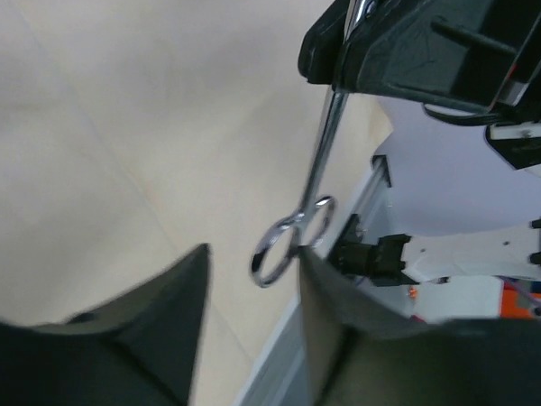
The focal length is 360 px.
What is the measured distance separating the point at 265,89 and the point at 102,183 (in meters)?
0.261

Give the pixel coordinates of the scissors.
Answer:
(318,161)

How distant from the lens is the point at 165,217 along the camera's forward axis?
354 mm

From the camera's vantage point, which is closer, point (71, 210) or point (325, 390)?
point (325, 390)

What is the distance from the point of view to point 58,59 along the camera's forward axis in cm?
27.0

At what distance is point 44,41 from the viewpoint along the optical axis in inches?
10.33

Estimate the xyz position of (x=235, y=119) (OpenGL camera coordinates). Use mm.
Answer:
(-42, 101, -433)

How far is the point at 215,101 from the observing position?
40.4 cm

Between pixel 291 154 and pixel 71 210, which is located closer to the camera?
pixel 71 210

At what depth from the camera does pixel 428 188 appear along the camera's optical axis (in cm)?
85.1

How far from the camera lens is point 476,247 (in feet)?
1.594

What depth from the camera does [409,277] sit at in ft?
1.854

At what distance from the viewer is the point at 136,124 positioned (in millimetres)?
326

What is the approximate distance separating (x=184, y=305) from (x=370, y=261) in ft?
1.831

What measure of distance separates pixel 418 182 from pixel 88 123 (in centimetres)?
76.0

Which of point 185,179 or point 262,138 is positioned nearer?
point 185,179

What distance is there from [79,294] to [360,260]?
47.2cm

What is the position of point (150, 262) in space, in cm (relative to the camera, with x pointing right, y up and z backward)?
(-11.7, -5.7, -34.1)
